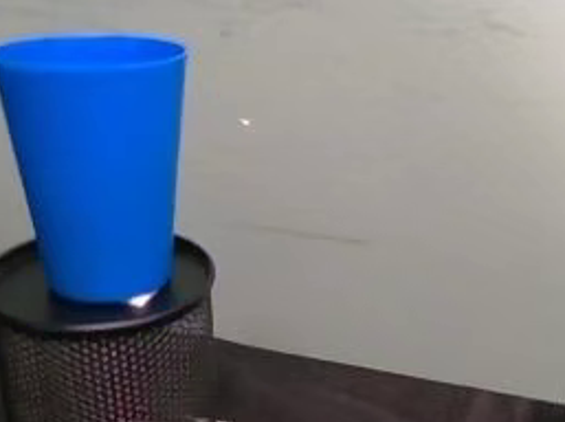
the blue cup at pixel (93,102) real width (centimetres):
5.0
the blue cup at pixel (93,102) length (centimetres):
9.6
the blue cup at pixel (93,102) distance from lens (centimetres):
25.9
